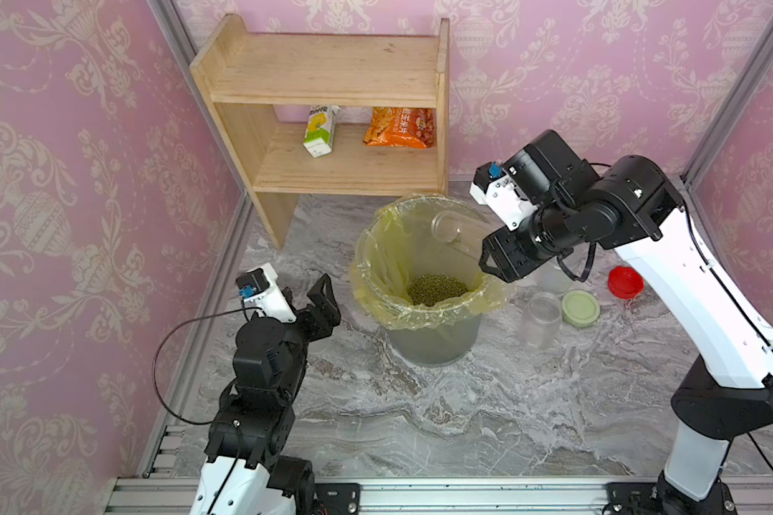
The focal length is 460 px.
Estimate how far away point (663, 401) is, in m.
0.866
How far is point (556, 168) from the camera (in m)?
0.476
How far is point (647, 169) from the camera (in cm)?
44.2
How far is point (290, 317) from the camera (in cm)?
65.7
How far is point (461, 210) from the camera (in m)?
0.816
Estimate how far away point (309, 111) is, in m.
1.005
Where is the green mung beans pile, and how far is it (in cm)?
(428, 290), 97.5 cm
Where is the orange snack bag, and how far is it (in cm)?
(389, 126), 97.0 cm
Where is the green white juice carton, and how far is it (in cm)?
(319, 138), 94.3 cm
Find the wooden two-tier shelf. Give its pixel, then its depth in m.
(239, 71), 0.803 m
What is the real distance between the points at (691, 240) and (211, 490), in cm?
55.9
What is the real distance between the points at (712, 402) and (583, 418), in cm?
42.3
